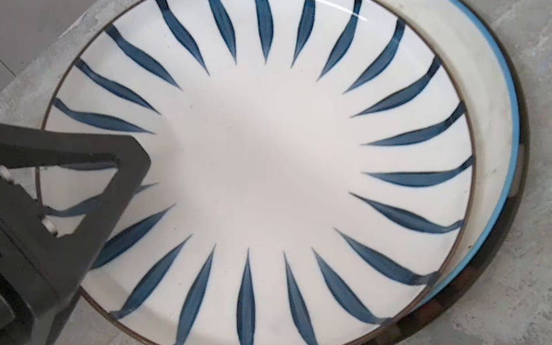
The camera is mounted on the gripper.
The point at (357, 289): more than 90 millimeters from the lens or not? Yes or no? Yes.
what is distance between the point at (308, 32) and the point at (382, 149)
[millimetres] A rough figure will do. Approximately 81 millimeters.
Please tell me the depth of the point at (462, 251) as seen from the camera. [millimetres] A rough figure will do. Approximately 210 millimeters.
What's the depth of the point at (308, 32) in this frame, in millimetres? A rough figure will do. Approximately 281 millimeters.
